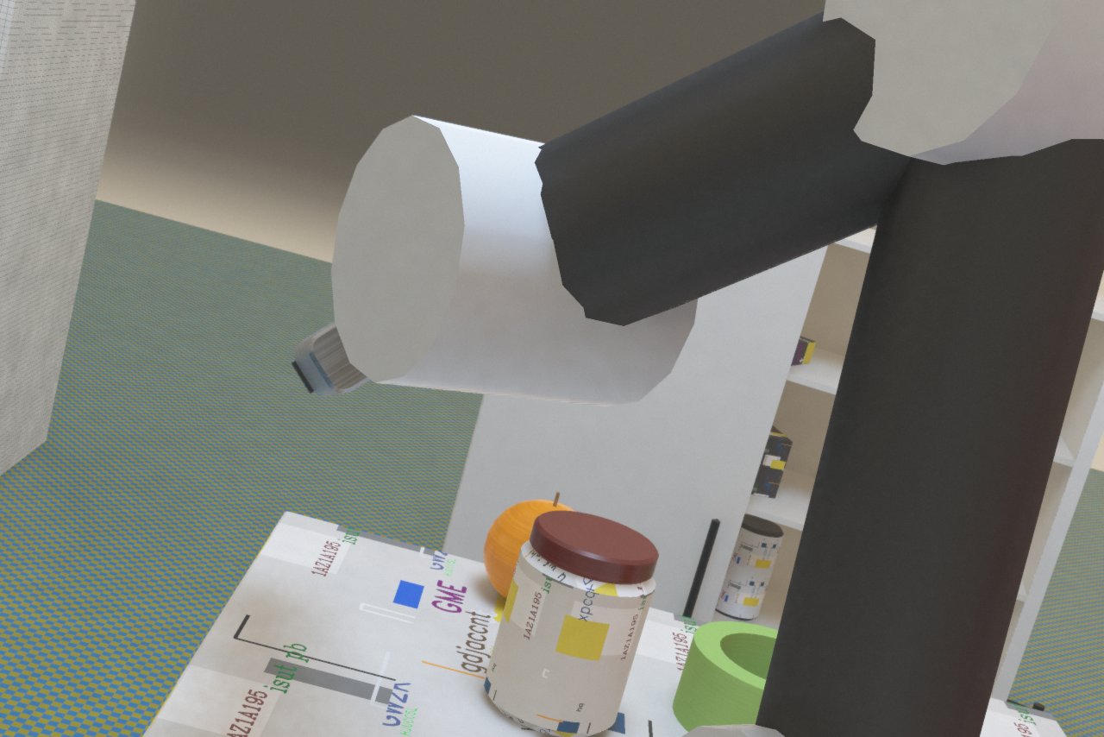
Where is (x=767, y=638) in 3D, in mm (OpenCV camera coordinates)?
(138, 173, 1014)

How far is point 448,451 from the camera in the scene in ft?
11.80

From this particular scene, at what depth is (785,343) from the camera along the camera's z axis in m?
1.83

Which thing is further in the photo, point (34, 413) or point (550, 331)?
point (34, 413)

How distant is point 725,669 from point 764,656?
8.3cm

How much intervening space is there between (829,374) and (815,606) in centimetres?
143.6

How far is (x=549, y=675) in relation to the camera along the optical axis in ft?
2.92

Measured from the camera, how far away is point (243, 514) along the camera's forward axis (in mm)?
2872

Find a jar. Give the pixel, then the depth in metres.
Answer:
[572,624], 0.883 metres

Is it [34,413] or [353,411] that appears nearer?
[34,413]

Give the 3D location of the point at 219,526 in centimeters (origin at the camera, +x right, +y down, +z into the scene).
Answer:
(-58.7, 27.9, 278.3)

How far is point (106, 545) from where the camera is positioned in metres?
2.57

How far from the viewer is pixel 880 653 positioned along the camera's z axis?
1.588ft

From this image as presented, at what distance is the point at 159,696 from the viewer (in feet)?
7.01

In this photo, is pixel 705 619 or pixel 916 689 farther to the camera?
pixel 705 619

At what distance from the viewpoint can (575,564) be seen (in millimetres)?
880

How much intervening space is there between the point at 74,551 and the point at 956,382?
2.25 m

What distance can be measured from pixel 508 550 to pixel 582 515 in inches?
4.95
